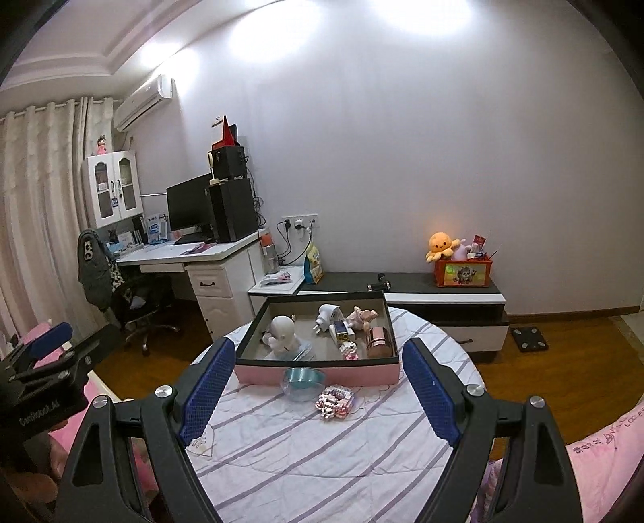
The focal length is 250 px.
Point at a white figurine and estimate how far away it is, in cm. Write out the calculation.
Location: (329, 313)
Edges: (315, 324), (339, 307)
Apparent span = √((339 - 315)² + (324 - 307)²) = 29 px
Real span ≈ 6.1 cm
Depth = focal length × real span / apparent span = 250 × 6.1 / 29 = 52.6 cm
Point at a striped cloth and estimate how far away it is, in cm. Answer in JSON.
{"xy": [267, 460], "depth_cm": 26.1}
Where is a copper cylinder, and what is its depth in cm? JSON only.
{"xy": [378, 342], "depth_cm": 41.1}
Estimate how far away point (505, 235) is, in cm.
122.3
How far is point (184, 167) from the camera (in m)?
1.709
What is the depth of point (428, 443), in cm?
25.1
